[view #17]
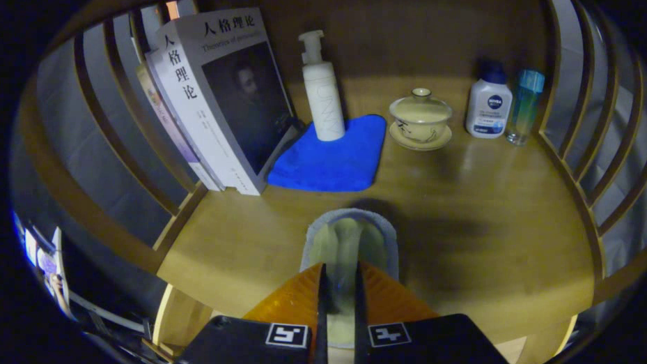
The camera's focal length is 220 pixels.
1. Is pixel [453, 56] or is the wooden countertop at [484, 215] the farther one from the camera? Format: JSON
{"value": "pixel [453, 56]"}
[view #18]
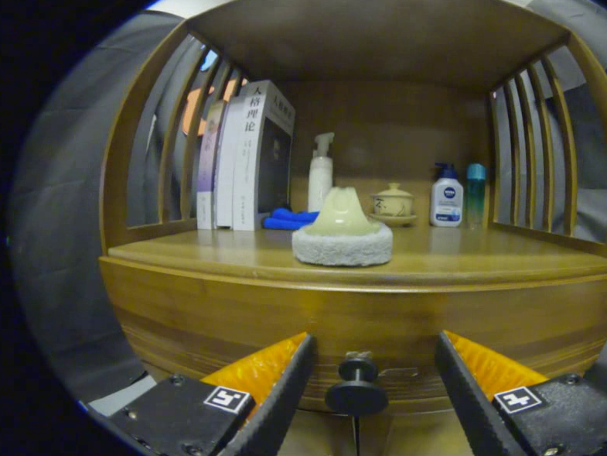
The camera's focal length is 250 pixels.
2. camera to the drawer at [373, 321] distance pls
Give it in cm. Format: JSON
{"value_cm": 12.9}
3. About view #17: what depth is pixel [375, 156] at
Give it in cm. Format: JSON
{"value_cm": 26.2}
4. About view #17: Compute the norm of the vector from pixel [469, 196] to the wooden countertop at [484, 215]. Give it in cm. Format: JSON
{"value_cm": 2.9}
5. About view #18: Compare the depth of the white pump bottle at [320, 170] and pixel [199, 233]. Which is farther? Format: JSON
{"value": "white pump bottle at [320, 170]"}
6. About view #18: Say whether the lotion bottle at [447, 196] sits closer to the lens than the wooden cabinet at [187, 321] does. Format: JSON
{"value": false}
